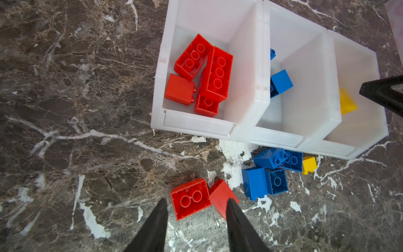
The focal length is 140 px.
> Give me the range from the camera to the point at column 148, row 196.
18.7 centimeters.
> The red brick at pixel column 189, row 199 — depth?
18.2 centimeters.
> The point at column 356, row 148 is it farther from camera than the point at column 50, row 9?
Yes.
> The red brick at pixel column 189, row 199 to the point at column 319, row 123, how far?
20.9 centimeters.
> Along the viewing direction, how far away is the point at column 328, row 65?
21.1 centimeters.
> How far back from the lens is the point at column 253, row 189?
21.5 centimeters.
